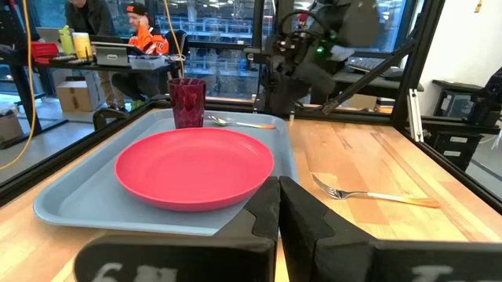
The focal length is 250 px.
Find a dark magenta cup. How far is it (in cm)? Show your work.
Location: (187, 88)
Opposite edges: (172, 103), (204, 103)
Size in pixels = 204 - 172 = 32 px
Actual size ≈ 7.5 cm
Depth = focal length · actual size / size in pixels = 250 · 7.5 / 32 = 58.6 cm
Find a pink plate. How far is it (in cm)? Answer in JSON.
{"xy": [190, 169], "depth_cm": 46.0}
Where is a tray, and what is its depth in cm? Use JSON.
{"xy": [86, 200], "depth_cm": 36.3}
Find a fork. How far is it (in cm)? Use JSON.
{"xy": [340, 195], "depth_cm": 41.9}
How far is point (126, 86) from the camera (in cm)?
229.4
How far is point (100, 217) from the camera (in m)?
0.336
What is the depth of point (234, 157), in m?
0.511
